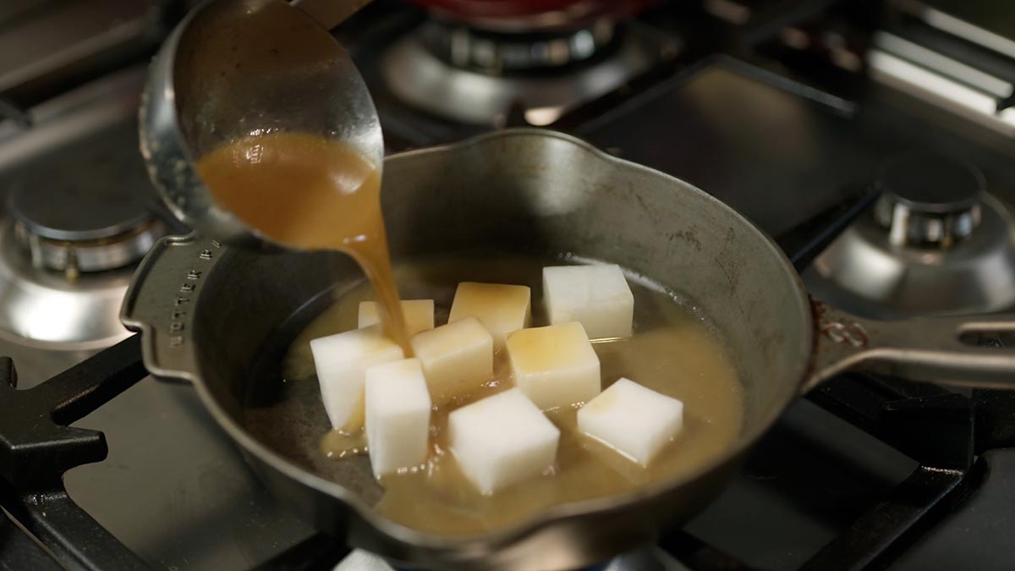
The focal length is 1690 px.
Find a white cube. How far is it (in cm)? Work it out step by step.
Pixel: (397, 415)
Edge pixels: (396, 471), (397, 360)
Apparent span = √((397 − 396)² + (471 − 360)²) = 111 px
Real span ≈ 3.8 cm
Distance = focal length × real span / apparent span = 1690 × 3.8 / 111 = 57.9 cm
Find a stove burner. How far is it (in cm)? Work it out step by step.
Pixel: (516, 69)
Edge pixels: (384, 79), (676, 53)
Apparent span = √((676 − 384)² + (79 − 53)²) = 293 px
Real span ≈ 13.7 cm
Distance = focal length × real span / apparent span = 1690 × 13.7 / 293 = 79.0 cm
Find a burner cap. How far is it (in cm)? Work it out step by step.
Pixel: (83, 218)
Edge pixels: (10, 215), (162, 225)
Apparent span = √((162 − 10)² + (225 − 215)²) = 152 px
Real span ≈ 6.3 cm
Distance = focal length × real span / apparent span = 1690 × 6.3 / 152 = 70.0 cm
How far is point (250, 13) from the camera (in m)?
0.60
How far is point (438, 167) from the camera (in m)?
0.65
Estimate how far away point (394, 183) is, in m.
0.65
